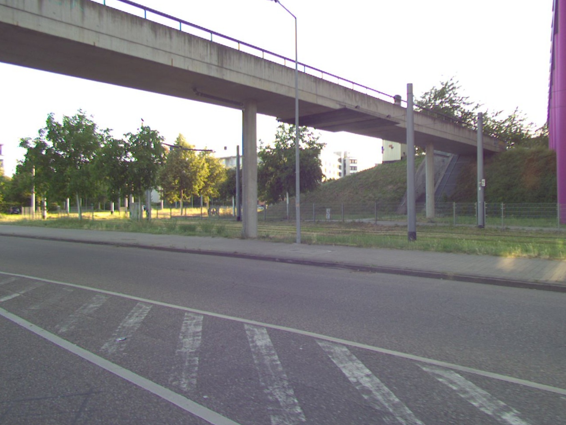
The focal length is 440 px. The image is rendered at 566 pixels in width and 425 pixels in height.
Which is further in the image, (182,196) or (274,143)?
(182,196)

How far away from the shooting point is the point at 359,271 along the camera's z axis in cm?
1079

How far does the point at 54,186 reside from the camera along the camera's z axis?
33596 millimetres

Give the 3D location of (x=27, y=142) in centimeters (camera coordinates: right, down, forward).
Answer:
(-1654, -443, 2928)

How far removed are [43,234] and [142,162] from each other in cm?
620

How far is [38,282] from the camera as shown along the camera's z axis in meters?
8.74

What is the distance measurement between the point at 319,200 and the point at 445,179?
42.8ft

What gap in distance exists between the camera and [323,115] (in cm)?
2232

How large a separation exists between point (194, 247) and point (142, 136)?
12315mm

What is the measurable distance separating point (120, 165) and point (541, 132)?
6840 centimetres

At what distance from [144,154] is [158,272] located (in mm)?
16336

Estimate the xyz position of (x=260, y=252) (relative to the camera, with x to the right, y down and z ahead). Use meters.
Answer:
(-0.69, 1.24, 14.18)

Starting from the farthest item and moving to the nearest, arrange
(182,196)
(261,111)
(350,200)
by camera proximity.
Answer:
(182,196)
(350,200)
(261,111)

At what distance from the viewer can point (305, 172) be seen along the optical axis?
3470cm

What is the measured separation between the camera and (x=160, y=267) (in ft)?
36.7

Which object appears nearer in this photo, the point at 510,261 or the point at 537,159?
the point at 510,261

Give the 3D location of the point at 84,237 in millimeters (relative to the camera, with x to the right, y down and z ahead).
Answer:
(-9451, 1135, 21614)

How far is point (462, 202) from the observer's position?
3556cm

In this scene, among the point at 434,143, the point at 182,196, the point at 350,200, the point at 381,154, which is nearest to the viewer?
the point at 434,143

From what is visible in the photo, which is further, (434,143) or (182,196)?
(182,196)

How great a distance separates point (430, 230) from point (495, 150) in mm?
19356

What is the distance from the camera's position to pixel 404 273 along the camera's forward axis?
1013 cm

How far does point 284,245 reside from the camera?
52.4 feet
